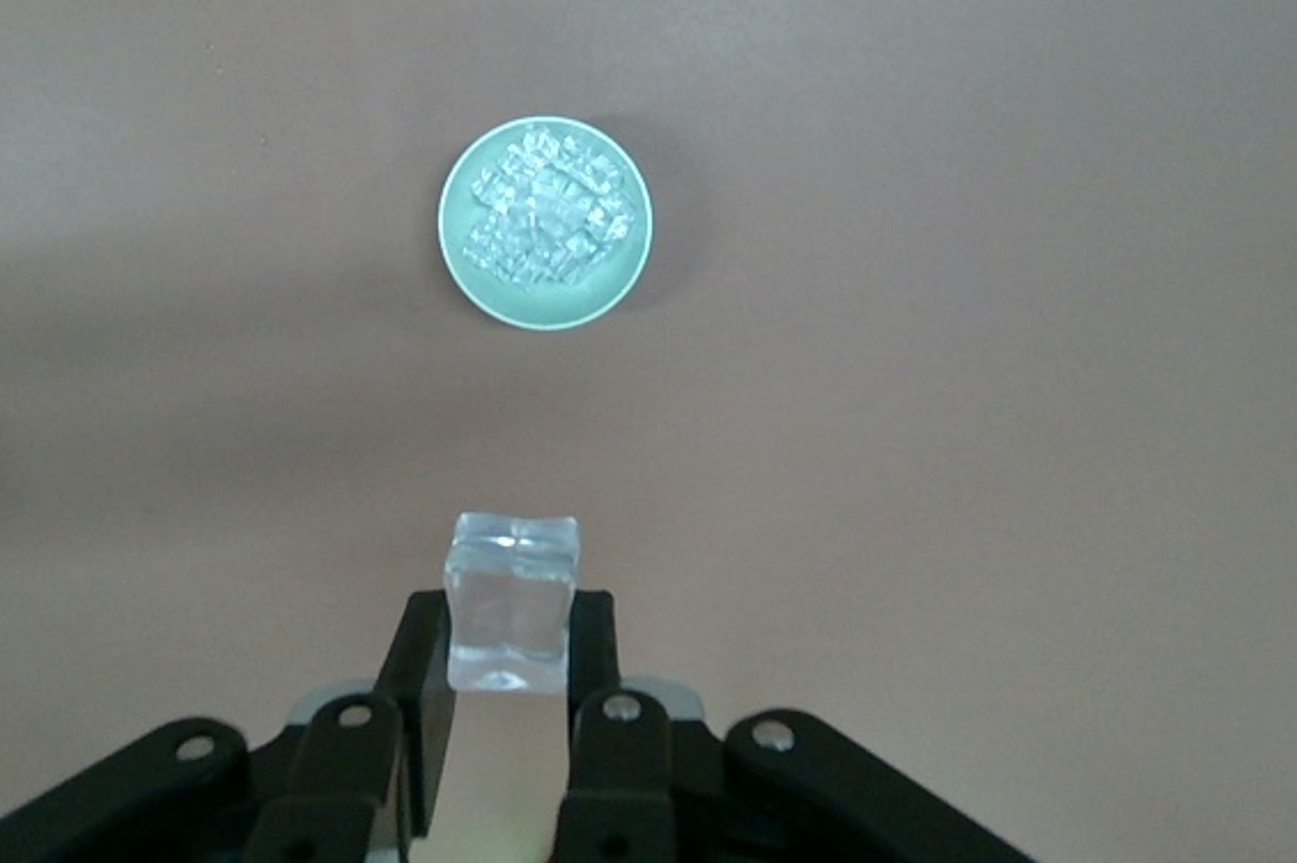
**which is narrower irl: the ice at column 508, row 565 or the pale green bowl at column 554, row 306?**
The ice.

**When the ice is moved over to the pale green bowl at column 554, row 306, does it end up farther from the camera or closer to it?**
Farther.

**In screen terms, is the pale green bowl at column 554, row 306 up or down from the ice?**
Up.

